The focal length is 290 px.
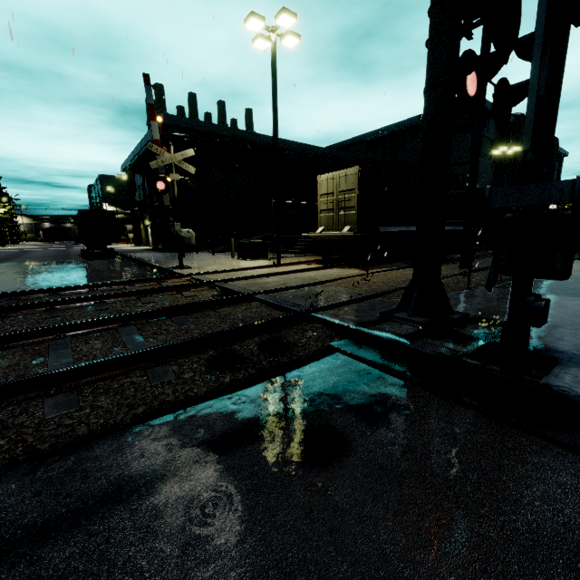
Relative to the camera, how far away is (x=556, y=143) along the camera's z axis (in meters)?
47.8

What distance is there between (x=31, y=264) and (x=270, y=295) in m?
20.8

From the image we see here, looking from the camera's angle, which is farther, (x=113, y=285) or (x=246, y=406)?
(x=113, y=285)

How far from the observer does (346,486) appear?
2.07 meters

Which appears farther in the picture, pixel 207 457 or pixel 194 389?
pixel 194 389

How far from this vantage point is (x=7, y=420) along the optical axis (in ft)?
8.87

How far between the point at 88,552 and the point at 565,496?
9.97 feet

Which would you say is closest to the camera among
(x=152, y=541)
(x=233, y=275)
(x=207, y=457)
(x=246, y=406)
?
(x=152, y=541)

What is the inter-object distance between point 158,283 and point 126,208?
70.7m

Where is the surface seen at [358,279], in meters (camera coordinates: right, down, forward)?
(2.08, -0.32, 8.84)

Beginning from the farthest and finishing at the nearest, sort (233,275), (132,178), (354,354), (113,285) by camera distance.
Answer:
1. (132,178)
2. (233,275)
3. (113,285)
4. (354,354)

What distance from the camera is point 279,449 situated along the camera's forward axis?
2.42 meters

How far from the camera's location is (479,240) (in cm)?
2045

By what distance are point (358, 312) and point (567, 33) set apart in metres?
4.18

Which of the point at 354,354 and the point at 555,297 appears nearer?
the point at 354,354

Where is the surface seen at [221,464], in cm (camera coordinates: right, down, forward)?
(-54, 137, 228)

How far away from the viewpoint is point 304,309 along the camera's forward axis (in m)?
5.69

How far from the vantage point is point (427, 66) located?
4332mm

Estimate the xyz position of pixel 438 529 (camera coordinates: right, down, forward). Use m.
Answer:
(0.90, 1.45, 1.76)

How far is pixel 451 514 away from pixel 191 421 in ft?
7.23

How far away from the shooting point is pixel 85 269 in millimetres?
15602

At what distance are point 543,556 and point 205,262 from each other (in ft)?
51.1

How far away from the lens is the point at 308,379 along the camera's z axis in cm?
357
